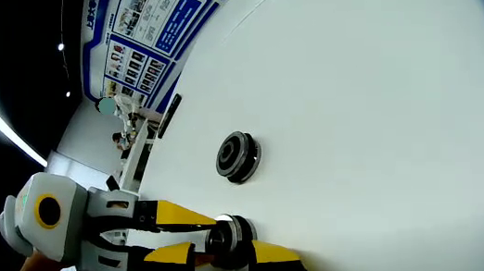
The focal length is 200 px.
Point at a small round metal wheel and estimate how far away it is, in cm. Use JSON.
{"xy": [239, 153], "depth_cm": 15.6}
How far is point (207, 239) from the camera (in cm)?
13.9
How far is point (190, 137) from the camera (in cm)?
35.0
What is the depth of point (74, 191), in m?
0.13
